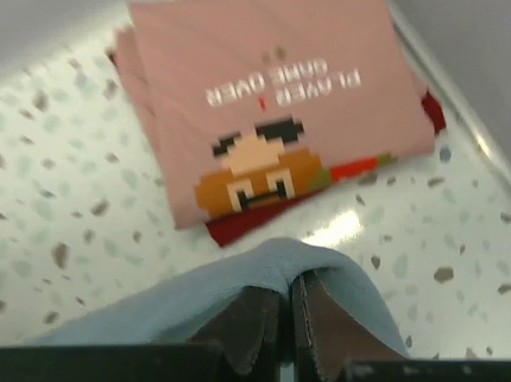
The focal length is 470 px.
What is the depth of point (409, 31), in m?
0.53
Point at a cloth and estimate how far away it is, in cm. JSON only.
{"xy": [270, 69], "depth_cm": 42.5}
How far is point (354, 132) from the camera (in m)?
0.41
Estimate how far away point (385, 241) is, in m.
0.45
